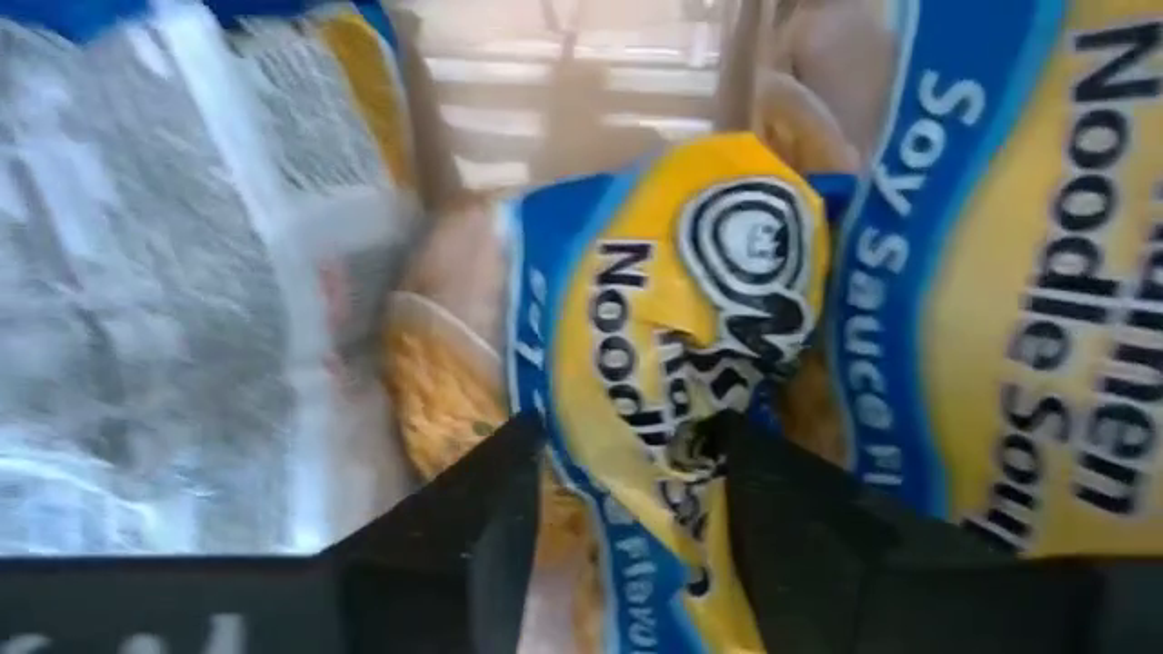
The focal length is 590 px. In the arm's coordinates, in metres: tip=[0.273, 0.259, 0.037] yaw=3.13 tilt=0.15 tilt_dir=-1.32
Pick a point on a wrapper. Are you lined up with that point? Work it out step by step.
Wrapper: at (700, 409)
Where the gripper would land: (633, 431)
Offset right in the image ~ 0.010 m
Offset up in the image ~ 0.010 m
Image right, in the arm's axes = (cos(yaw), sin(yaw)) = (cos(3.13), sin(3.13)) = (-1.000, 0.012)
Image up, in the arm's axes = (-sin(yaw), cos(yaw)) = (-0.012, -1.000)
Move = offset right * image right + offset up * image up = 0.010 * (-1.000, 0.012) + 0.010 * (-0.012, -1.000) = (-0.010, -0.010) m
New position = tip + move = (0.273, 0.259) + (-0.010, -0.010) = (0.263, 0.249) m
Distance to move = sqrt((-0.010)**2 + (-0.010)**2) = 0.014 m
Lined up (within 0.02 m)? 0.014 < 0.02, so yes
